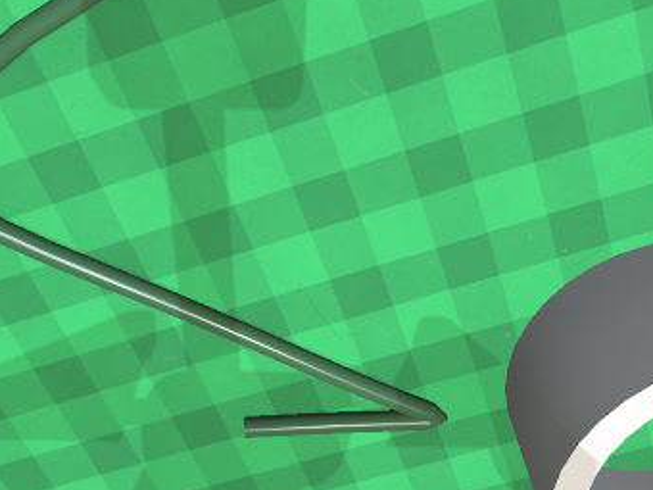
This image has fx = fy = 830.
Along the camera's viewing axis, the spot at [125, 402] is 249 millimetres out.
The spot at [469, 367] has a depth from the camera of 246 millimetres.
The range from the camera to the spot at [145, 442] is 257 millimetres.
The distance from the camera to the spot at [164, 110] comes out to 203 millimetres.
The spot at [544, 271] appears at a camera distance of 230 millimetres.
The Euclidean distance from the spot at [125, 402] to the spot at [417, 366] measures 88 millimetres.
